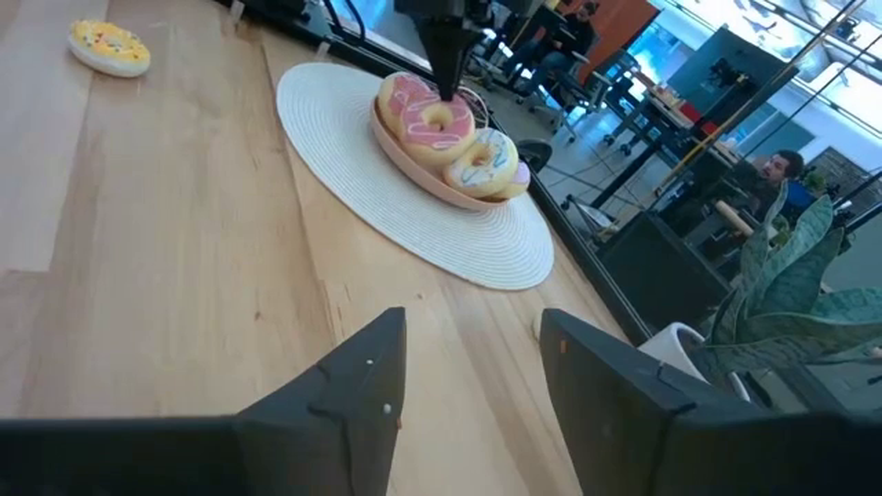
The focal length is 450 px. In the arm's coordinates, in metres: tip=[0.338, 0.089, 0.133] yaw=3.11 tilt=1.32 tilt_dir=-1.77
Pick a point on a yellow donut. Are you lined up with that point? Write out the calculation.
Yellow donut: at (108, 48)
Where the gripper would land, going straight down: below the picture
Gap right in the picture ≈ -0.206 m
Gap up in the picture ≈ 0.260 m
Picture right, in the arm's axes = (cos(yaw), sin(yaw)) = (cos(3.11), sin(3.11)) = (-1.000, 0.032)
Picture up, in the arm's axes = (-sin(yaw), cos(yaw)) = (-0.032, -1.000)
Move = gap right × picture right + gap up × picture up = -0.206 × (-1.000, 0.032) + 0.260 × (-0.032, -1.000) = (0.198, -0.267) m
Target = tip + move = (0.338, 0.089) + (0.198, -0.267) = (0.536, -0.178) m
Distance to move = √(0.198² + (-0.267)²) = 0.332 m
Lined up (within 0.02 m)? 0.332 ≥ 0.02, so no
